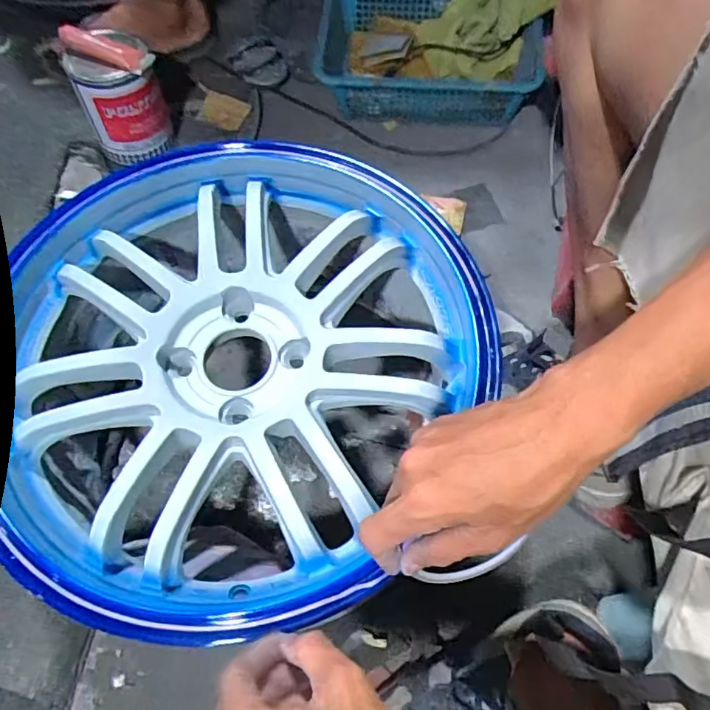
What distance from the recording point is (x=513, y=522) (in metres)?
0.302

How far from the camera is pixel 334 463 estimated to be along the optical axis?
41.4 cm

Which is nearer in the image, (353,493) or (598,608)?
(353,493)

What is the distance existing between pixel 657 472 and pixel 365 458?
30.1 centimetres

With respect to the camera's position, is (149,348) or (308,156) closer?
(149,348)

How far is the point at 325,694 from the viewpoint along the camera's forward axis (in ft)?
0.938

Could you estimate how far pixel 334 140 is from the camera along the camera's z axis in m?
0.792

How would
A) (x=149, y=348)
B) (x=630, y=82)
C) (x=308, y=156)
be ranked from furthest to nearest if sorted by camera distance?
(x=308, y=156)
(x=149, y=348)
(x=630, y=82)

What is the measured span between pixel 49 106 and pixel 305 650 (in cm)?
78.3

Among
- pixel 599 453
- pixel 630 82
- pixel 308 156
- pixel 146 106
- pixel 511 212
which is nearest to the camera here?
pixel 599 453

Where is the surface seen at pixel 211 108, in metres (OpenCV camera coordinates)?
(-0.202, -0.347, 0.785)

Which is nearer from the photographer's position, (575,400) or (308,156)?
(575,400)

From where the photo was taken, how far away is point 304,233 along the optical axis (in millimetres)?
598

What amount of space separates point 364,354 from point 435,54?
0.511 metres

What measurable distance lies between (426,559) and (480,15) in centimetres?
71.5

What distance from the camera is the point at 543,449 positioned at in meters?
0.294

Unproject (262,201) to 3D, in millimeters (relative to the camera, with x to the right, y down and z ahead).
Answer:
(-87, -144, 523)

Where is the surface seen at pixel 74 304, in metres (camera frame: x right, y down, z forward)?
(-0.263, -0.047, 0.523)

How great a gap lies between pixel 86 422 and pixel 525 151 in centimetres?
65.4

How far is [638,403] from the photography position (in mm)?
285

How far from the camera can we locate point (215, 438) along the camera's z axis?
1.431ft

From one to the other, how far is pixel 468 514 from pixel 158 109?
2.055 feet

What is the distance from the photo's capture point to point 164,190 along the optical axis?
525 millimetres
